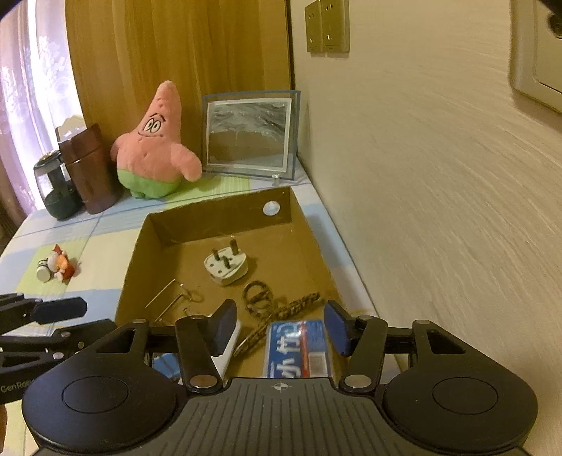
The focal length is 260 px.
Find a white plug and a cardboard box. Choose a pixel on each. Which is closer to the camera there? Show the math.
White plug: at (227, 265), depth: about 31.3 cm
Cardboard box: at (174, 241), depth: about 38.1 cm
Compare the depths: 31.3 < 38.1
Closer: white plug
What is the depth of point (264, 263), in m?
0.35
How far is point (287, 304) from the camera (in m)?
0.29
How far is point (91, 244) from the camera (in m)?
0.42
